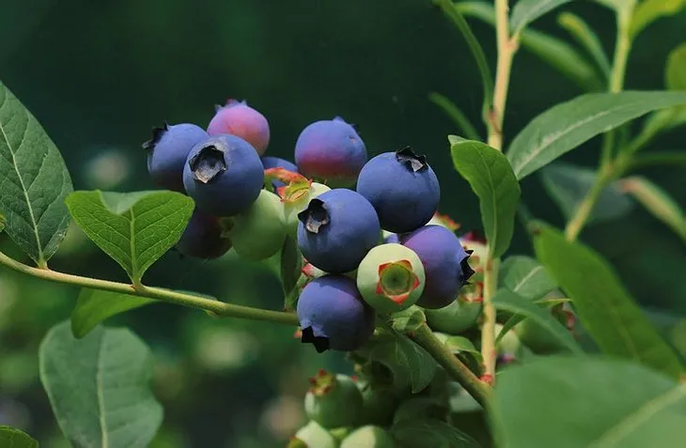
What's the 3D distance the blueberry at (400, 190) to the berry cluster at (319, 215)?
That's roughly 0.018 m.

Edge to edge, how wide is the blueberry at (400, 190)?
roughly 0.016 m

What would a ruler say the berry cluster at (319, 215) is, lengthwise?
It comes to about 0.065 m.

